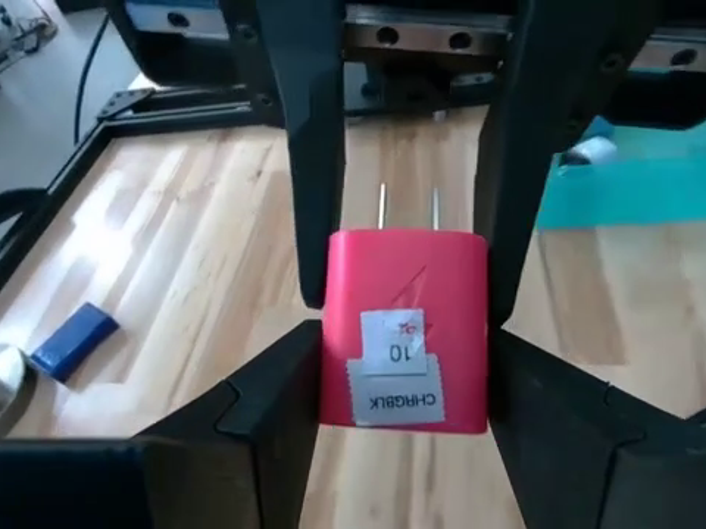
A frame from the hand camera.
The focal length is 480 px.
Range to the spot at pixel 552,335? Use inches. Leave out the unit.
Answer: 12.6
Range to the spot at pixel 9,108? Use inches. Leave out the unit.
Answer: 108.6
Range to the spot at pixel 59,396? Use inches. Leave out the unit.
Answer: 14.3
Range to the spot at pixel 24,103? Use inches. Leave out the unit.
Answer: 108.3
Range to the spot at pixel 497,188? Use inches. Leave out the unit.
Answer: 4.0
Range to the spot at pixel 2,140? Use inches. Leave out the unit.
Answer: 98.7
